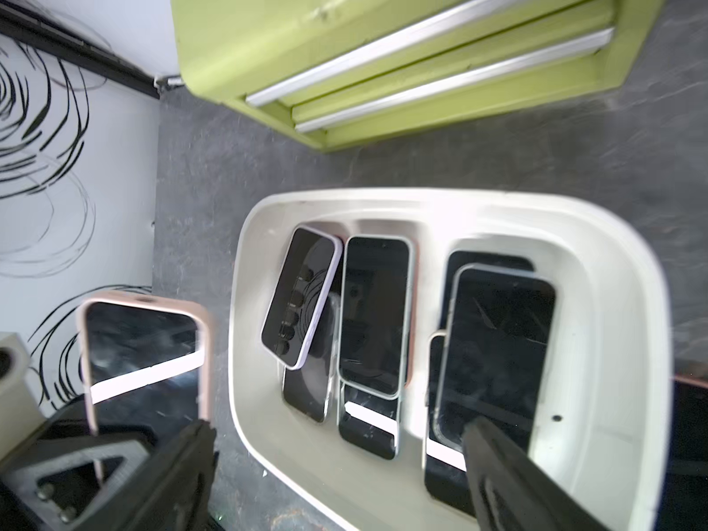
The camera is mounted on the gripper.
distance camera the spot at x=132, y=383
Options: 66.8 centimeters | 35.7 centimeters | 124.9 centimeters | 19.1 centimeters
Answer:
19.1 centimeters
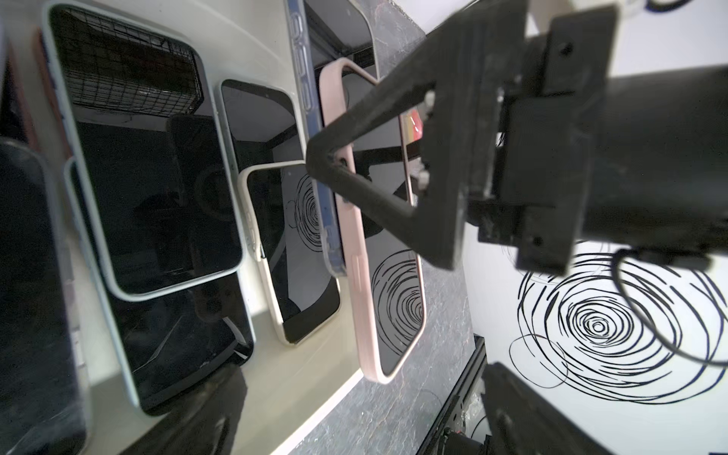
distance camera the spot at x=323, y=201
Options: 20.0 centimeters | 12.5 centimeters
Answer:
12.5 centimeters
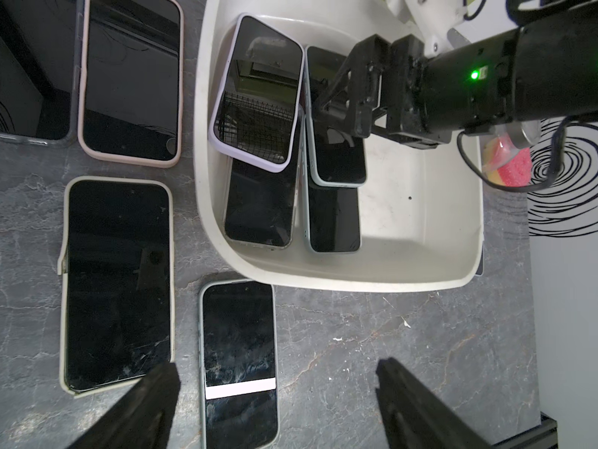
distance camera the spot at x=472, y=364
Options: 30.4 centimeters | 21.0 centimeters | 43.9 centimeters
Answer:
43.9 centimeters
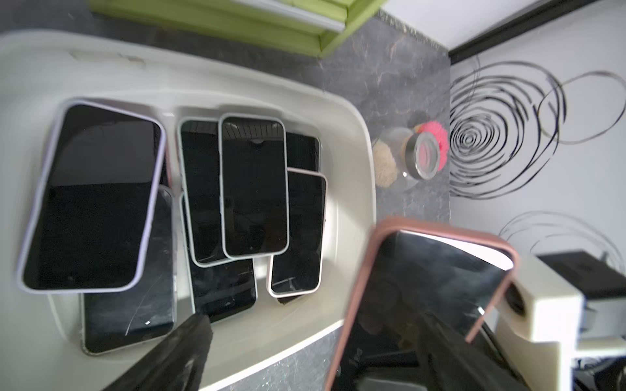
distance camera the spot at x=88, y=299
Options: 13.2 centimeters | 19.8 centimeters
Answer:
19.8 centimeters
